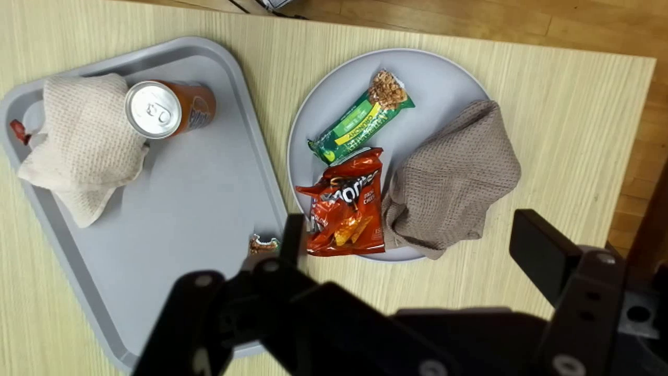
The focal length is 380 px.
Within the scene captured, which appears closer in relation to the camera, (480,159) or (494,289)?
(480,159)

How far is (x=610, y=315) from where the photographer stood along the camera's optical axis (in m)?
0.08

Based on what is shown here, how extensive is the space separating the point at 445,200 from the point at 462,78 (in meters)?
0.14

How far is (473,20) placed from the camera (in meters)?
1.11

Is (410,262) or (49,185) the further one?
(410,262)

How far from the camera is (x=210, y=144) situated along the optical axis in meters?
0.47

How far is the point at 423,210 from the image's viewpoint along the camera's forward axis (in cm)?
41.8

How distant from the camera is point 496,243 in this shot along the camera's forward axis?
0.51 meters

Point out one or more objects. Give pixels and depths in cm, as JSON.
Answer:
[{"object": "red chip bag", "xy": [360, 209], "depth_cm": 43.5}, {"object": "grey plate", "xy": [433, 100], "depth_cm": 45.8}, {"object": "white cloth", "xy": [94, 130], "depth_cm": 39.9}, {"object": "green bar", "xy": [357, 119], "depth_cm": 43.9}, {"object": "grey tray", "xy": [193, 193], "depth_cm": 48.6}, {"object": "orange can", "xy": [195, 107], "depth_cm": 39.2}]

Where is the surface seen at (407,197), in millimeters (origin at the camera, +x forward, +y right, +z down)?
(417, 76, 15)

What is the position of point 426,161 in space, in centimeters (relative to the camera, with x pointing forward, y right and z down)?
(42.5, 9.9, -2.5)

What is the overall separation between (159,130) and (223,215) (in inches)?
6.26

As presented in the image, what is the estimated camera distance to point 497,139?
1.343ft

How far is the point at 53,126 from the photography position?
0.39m

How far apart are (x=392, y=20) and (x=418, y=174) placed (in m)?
0.83

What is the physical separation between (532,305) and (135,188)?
55.1cm

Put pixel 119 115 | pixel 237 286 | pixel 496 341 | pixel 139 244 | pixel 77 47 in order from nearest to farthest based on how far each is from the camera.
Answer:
1. pixel 496 341
2. pixel 237 286
3. pixel 119 115
4. pixel 77 47
5. pixel 139 244

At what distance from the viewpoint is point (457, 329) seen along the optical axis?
87 millimetres
